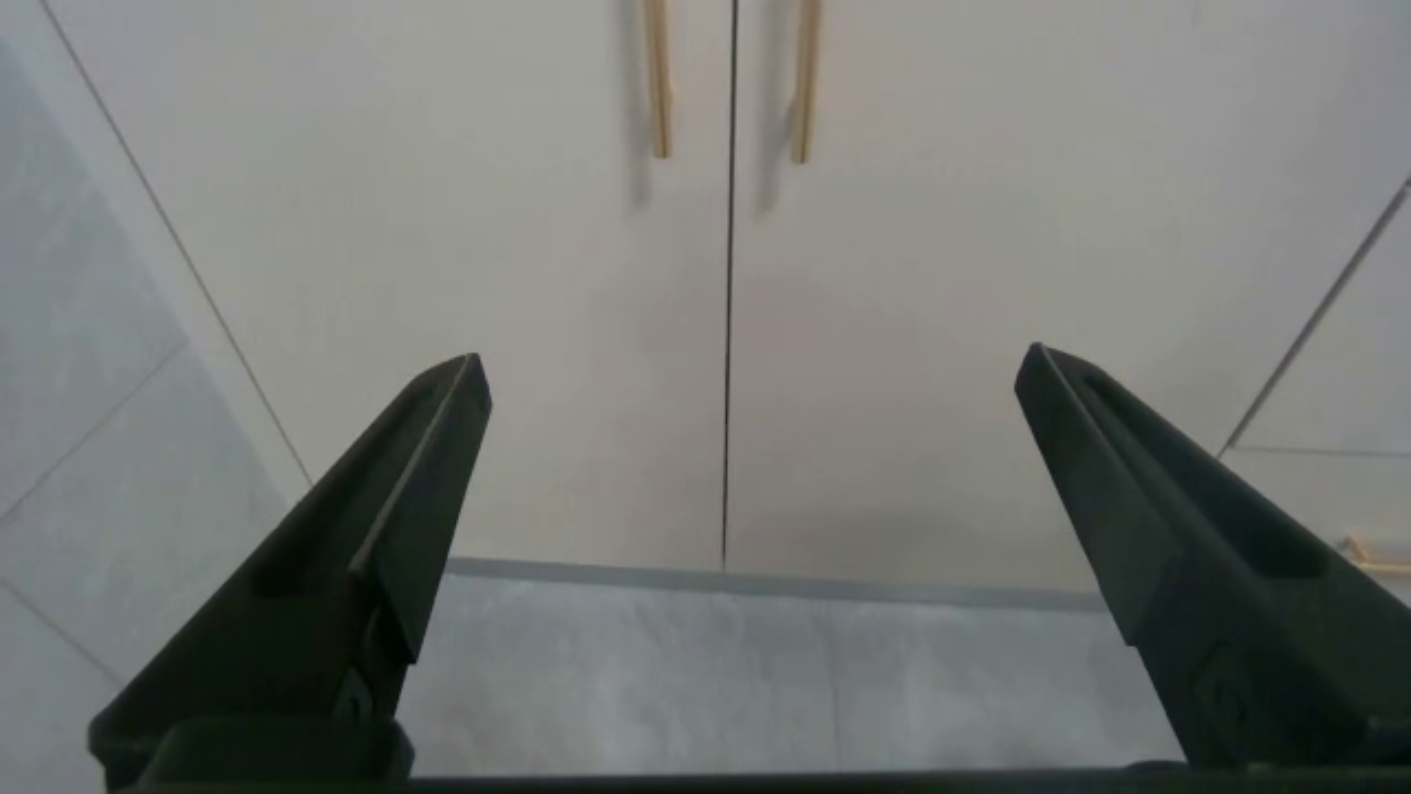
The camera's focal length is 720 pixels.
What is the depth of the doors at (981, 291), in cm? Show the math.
Actual span ≈ 38.1 cm
Edges: (737, 287), (1321, 298)
Span in pixels = √((1321 - 737)² + (298 - 287)²) = 584 px
Depth = focal length × actual span / span in pixels = 720 × 38.1 / 584 = 47.0 cm
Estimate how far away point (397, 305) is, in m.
0.511
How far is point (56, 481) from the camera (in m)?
0.485
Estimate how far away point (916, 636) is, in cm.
77.9
